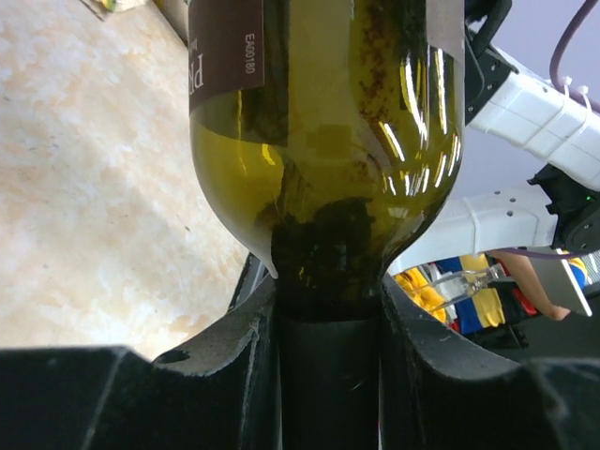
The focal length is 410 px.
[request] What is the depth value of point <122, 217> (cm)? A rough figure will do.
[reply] Looks like 36 centimetres.
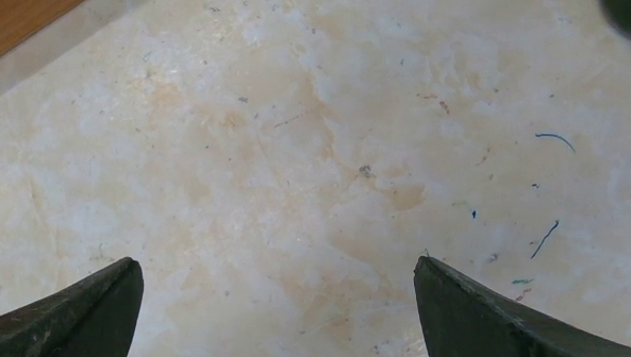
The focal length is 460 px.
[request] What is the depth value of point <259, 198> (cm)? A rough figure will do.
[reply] Looks like 28 centimetres.
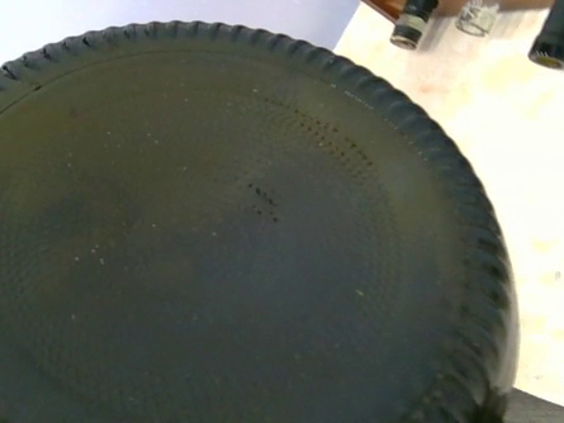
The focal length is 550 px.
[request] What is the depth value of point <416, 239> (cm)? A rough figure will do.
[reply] Looks like 9 centimetres.
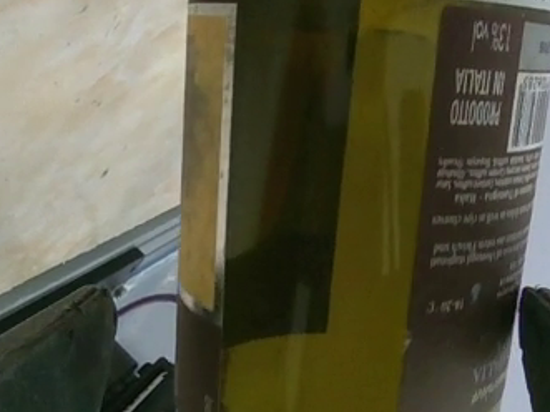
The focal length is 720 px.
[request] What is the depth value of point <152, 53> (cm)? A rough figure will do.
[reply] Looks like 29 centimetres.
